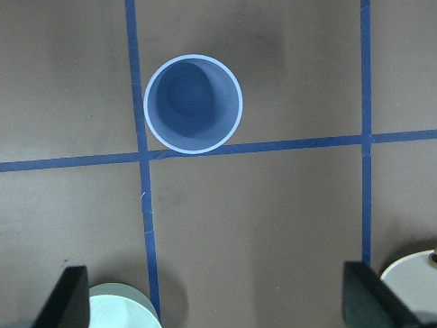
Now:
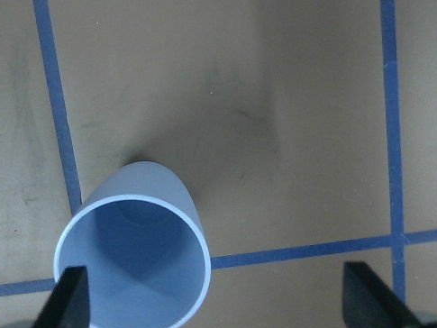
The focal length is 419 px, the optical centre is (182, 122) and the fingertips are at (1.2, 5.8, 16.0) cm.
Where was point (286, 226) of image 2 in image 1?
[287, 124]
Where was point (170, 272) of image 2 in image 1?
[208, 132]
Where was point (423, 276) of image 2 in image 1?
[384, 168]
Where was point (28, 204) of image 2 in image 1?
[103, 96]
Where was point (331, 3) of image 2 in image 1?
out of view
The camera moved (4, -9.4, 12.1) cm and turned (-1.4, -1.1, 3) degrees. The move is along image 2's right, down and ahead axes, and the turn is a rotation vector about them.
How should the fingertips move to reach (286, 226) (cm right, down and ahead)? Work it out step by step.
In image 1: (287, 124)
Lens distortion: small
With the camera's turn undone = (287, 124) rotated by (1.4, 1.1, -3) degrees = (295, 108)
Disparity in y = 108 − 226 = -118 px
Pixels from centre = 108 − 122 = -14 px
Depth = (focal length × move down − pixels from centre × move ahead) / disparity = (419 × (-9.4) − (-14) × 12.1) / (-118) = (-3938.6 − (-169.4)) / (-118) = -3769.2 / (-118) = 31.9 cm
Right of the camera = (x − centre x) × depth / focal length = (286 − 182) × 31.9 / 419 = 7.9 cm
Down from the camera = (y − centre y) × depth / focal length = (226 − 122) × 31.9 / 419 = 7.9 cm
From the fingertips = (right, down, depth) − fingertips = (7.9, 7.9, 31.9) − (1.2, 5.8, 16.0) = (6.7, 2.1, 15.9) cm
Between the fingers? no
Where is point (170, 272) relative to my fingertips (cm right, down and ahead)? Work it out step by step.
In image 1: (208, 132)
Lens distortion: small
With the camera's turn undone = (208, 132) rotated by (1.4, 1.1, -3) degrees = (216, 120)
Disparity in y = 120 − 272 = -152 px
Pixels from centre = 120 − 122 = -2 px
Depth = (focal length × move down − pixels from centre × move ahead) / disparity = (419 × (-9.4) − (-2) × 12.1) / (-152) = (-3938.6 − (-24.2)) / (-152) = -3914.4 / (-152) = 25.8 cm
Right of the camera = (x − centre x) × depth / focal length = (170 − 182) × 25.8 / 419 = -0.7 cm
Down from the camera = (y − centre y) × depth / focal length = (272 − 122) × 25.8 / 419 = 9.2 cm
From the fingertips = (right, down, depth) − fingertips = (-0.7, 9.2, 25.8) − (1.2, 5.8, 16.0) = (-1.9, 3.4, 9.8) cm
Between the fingers? no
